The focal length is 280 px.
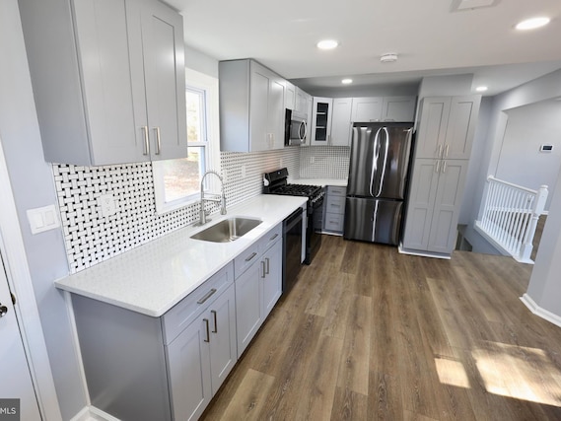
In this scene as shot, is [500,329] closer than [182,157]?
No

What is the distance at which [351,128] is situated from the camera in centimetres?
464

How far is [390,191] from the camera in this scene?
4133mm

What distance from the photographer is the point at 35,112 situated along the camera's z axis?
1165mm

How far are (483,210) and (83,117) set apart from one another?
21.0 feet

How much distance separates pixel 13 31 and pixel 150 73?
52 centimetres

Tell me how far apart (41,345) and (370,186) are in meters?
3.97

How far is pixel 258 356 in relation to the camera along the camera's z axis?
211cm

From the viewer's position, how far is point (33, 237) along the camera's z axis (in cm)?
119

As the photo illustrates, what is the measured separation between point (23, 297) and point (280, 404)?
4.98 ft

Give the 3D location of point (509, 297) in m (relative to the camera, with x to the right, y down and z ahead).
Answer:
(2.44, 0.93, 3.09)

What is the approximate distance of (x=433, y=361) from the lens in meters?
2.15

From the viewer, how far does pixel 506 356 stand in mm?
2234

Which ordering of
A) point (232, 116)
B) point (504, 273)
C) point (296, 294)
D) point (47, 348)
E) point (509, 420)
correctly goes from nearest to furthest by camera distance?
point (47, 348) < point (509, 420) < point (232, 116) < point (296, 294) < point (504, 273)

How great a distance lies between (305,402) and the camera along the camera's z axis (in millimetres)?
1754

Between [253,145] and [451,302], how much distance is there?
2.58 metres

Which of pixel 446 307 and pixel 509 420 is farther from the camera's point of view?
pixel 446 307

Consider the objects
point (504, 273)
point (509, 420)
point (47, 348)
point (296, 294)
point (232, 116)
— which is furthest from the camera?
point (504, 273)

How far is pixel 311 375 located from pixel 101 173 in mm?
1890

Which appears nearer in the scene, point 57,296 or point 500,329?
point 57,296

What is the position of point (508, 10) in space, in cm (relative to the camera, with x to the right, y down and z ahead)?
(121, -107, 154)

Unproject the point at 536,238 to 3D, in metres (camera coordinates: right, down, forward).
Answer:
(4.54, 0.49, 5.15)

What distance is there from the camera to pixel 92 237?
1458mm
